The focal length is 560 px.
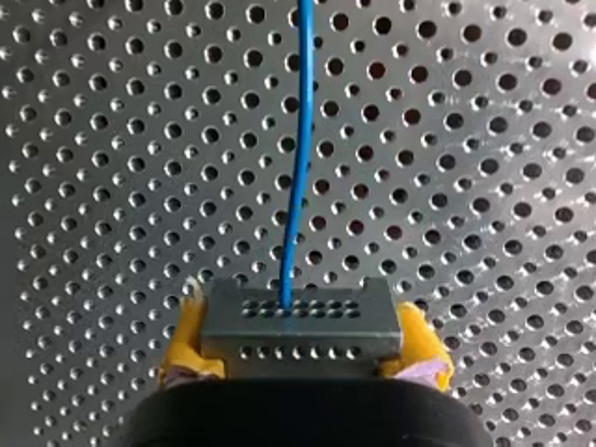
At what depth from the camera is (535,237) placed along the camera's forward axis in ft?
0.939

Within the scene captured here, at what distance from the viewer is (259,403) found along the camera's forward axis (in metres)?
0.081

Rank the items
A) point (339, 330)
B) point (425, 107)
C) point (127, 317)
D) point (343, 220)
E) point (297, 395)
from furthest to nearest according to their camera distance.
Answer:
point (127, 317) > point (343, 220) > point (425, 107) > point (339, 330) > point (297, 395)

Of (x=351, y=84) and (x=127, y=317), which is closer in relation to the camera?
(x=351, y=84)

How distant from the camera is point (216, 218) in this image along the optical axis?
30.5 cm

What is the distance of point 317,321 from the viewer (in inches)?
4.55

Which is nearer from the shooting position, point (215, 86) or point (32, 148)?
point (215, 86)

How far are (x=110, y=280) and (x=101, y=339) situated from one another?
0.138 ft

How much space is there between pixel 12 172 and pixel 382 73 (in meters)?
0.208

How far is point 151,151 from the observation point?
11.78 inches

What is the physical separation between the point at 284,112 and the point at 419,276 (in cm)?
11.3

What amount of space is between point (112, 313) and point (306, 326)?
0.816ft

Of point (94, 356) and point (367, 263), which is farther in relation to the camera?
point (94, 356)

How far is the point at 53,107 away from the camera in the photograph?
0.298 m

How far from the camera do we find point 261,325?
0.377 feet

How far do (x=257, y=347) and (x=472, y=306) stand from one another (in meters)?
0.215

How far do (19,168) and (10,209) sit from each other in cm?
2.6

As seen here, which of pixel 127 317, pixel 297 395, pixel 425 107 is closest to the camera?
pixel 297 395

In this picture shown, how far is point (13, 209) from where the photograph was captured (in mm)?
320

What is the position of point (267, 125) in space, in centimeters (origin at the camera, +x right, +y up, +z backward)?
(-1.6, 5.0, -28.8)

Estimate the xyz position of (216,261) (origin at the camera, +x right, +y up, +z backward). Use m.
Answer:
(-0.046, -0.021, -0.314)

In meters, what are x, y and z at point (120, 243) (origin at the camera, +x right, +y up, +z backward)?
(-0.101, -0.011, -0.318)

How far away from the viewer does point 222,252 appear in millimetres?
311
